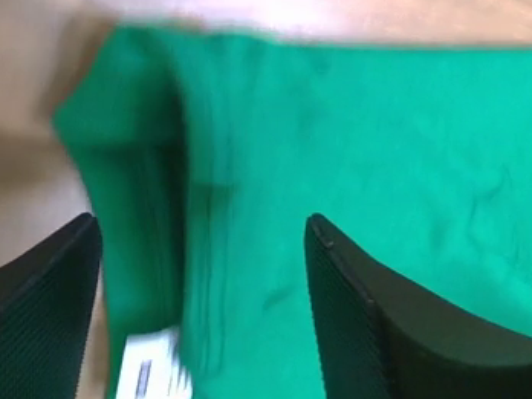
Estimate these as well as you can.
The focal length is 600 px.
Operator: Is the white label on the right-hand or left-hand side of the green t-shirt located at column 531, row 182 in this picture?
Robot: left
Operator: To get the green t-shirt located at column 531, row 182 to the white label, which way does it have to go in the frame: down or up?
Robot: down
